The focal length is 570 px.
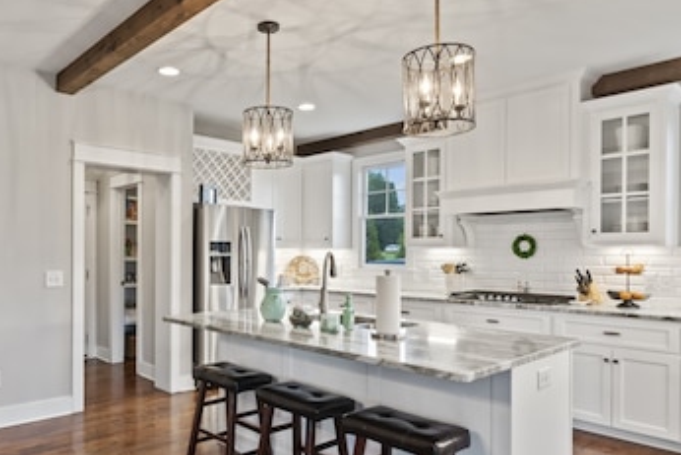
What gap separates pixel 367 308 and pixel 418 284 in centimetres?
58

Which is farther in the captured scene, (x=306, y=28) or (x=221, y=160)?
(x=221, y=160)

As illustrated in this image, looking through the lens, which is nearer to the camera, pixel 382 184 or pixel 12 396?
pixel 12 396

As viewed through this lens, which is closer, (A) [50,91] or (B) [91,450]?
(B) [91,450]

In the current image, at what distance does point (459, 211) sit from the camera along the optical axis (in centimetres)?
509

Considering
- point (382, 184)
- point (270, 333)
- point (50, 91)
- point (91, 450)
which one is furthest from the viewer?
point (382, 184)

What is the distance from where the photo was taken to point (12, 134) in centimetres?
393

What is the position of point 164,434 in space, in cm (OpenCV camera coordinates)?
(-122, 143, 373)

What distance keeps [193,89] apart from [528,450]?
362cm

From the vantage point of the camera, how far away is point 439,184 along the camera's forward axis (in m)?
5.32

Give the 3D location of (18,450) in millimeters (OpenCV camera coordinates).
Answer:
(-2040, 1407, 3309)

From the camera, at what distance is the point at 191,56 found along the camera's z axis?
3.92m

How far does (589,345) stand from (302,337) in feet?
7.71

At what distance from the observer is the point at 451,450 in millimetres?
2145

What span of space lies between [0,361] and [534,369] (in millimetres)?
3499

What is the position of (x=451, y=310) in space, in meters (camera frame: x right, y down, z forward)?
(0.88, 0.69, 4.78)

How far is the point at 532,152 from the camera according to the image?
4716mm

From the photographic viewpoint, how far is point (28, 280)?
156 inches

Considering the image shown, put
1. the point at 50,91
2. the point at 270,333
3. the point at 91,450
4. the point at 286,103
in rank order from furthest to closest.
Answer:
the point at 286,103 > the point at 50,91 > the point at 91,450 > the point at 270,333

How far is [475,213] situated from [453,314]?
0.90 m

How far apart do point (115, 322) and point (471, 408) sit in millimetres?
4874

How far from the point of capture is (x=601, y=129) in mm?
4507

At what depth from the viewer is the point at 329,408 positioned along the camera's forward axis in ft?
8.42
